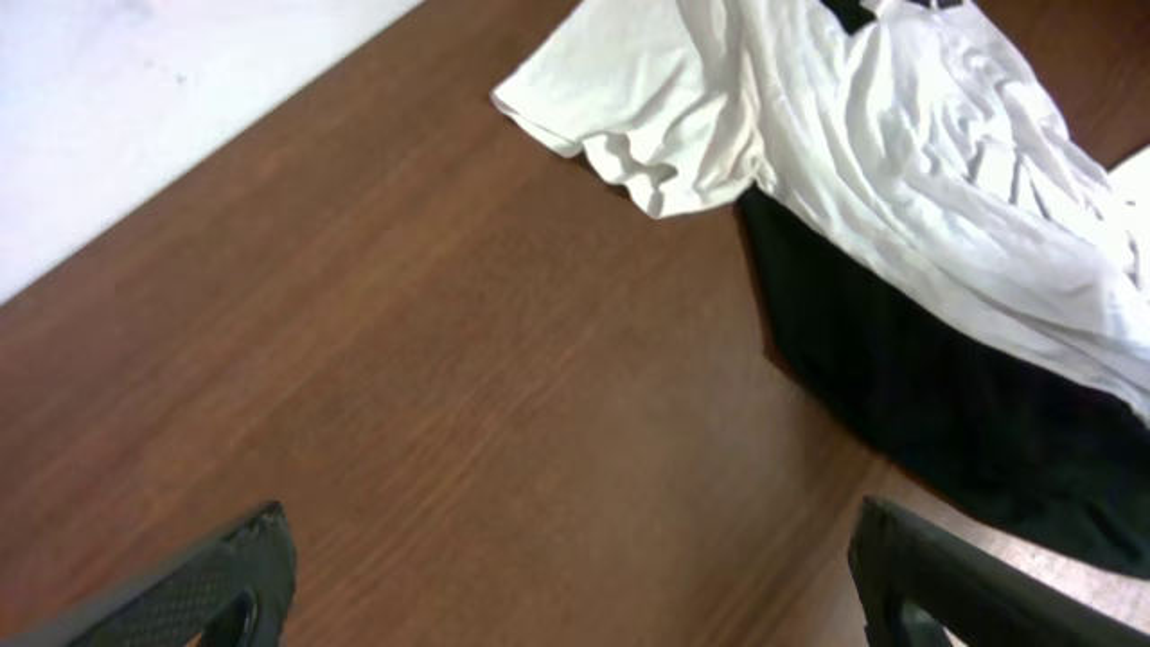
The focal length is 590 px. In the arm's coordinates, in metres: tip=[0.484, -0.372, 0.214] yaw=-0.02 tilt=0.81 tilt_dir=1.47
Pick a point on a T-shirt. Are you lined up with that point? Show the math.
T-shirt: pixel (888, 124)
Going straight down, the gripper lands at: (537, 537)
Error right in the picture ≈ 0.217 m
Error up in the picture ≈ 0.250 m
Picture right, in the arm's axes = (cos(yaw), sin(yaw)) = (cos(-0.02), sin(-0.02)) = (1.000, -0.020)
Picture up, in the arm's axes = (-sin(yaw), cos(yaw)) = (0.020, 1.000)
Move = error right * picture right + error up * picture up = 0.217 * (1.000, -0.020) + 0.250 * (0.020, 1.000) = (0.222, 0.246) m
Target = tip + move = (0.484, -0.372) + (0.222, 0.246) = (0.706, -0.126) m
Distance to move = sqrt(0.222^2 + 0.246^2) = 0.331 m
Lined up (within 0.02 m)? 0.331 >= 0.02, so no
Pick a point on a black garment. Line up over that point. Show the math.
Black garment: pixel (1025, 443)
Going straight down, the gripper lands at: (537, 537)
Error right in the picture ≈ 0.268 m
Error up in the picture ≈ 0.050 m
Picture right, in the arm's axes = (cos(yaw), sin(yaw)) = (cos(-0.02), sin(-0.02)) = (1.000, -0.020)
Picture up, in the arm's axes = (-sin(yaw), cos(yaw)) = (0.020, 1.000)
Move = error right * picture right + error up * picture up = 0.268 * (1.000, -0.020) + 0.050 * (0.020, 1.000) = (0.269, 0.045) m
Target = tip + move = (0.484, -0.372) + (0.269, 0.045) = (0.753, -0.327) m
Distance to move = sqrt(0.269^2 + 0.045^2) = 0.273 m
Lined up before moving (within 0.02 m)? 0.273 >= 0.02, so no
